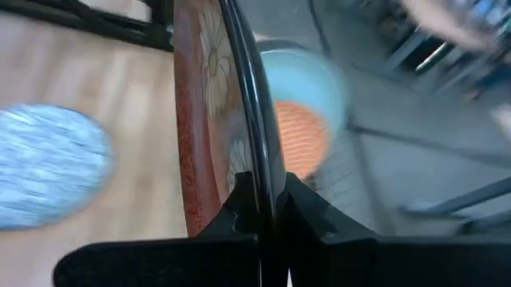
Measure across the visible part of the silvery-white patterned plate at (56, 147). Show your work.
Physical size: about 18.9 cm
Edges: (56, 106), (56, 221)
Apparent size = 221 - 106 = 115 px
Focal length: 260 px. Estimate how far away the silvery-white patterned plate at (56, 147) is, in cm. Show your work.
Depth = focal length * physical size / apparent size = 260 * 18.9 / 115 = 42.7 cm
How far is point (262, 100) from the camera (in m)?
0.085
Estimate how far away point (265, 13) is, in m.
2.571
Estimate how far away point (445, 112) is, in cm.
305.1
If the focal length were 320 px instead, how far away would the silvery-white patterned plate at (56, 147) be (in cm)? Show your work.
Depth = focal length * physical size / apparent size = 320 * 18.9 / 115 = 52.6 cm
